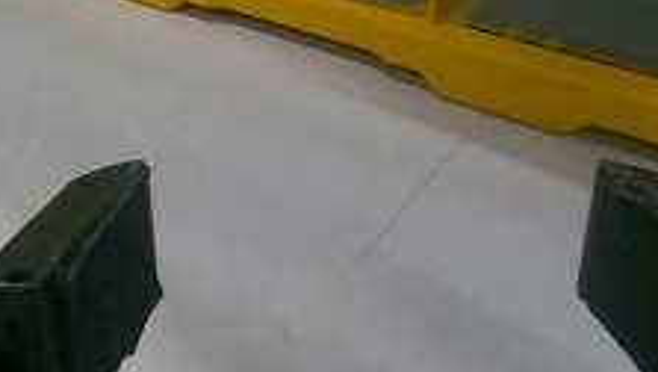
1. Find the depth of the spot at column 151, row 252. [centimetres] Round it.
10 centimetres, roughly.
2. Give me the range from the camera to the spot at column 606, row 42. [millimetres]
217 millimetres or so.
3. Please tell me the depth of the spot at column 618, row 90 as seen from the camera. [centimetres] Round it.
Somewhere near 21 centimetres.
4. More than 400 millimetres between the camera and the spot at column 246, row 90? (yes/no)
no
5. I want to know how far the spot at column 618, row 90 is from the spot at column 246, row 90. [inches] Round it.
Approximately 5 inches.
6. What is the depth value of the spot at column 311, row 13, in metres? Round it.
I'd estimate 0.27 metres.
